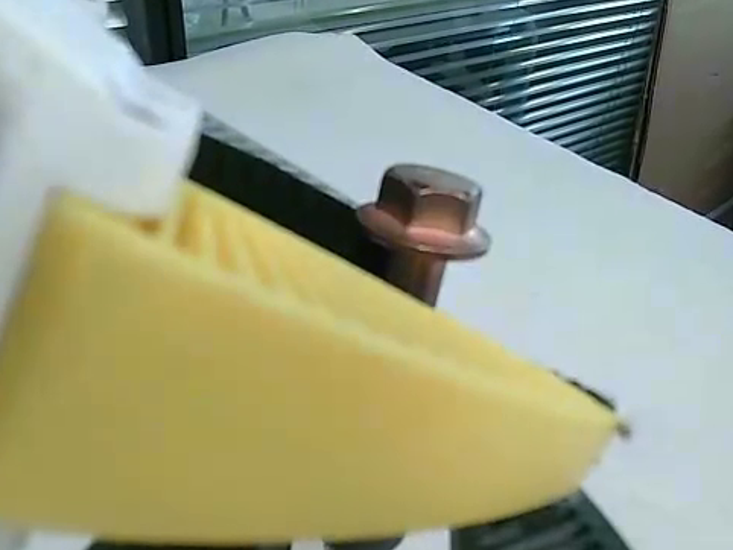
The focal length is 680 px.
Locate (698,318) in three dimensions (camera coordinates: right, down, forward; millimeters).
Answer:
(187, 24, 379)

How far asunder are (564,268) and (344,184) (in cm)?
16.3

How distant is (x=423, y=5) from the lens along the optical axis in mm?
995

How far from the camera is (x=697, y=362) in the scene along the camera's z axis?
350 mm

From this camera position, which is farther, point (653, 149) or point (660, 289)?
point (653, 149)

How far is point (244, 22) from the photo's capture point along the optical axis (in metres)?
0.86

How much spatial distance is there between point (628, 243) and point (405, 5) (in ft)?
2.17

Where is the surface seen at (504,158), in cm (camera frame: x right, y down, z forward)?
(10.5, -8.9, 52.0)

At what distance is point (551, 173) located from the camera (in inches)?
19.99

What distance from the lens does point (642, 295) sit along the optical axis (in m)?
0.39

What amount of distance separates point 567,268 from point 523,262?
27 mm

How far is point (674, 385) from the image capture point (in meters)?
0.33

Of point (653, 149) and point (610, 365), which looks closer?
point (610, 365)

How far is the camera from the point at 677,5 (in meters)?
1.20

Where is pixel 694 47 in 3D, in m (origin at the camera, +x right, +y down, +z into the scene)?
(0.619, -0.429, 1.280)

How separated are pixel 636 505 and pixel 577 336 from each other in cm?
10.3

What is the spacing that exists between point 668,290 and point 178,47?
57.6 cm

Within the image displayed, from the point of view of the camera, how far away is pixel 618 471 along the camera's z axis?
29.1 cm

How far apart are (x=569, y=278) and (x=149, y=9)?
54.5 centimetres

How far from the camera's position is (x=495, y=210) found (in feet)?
1.51
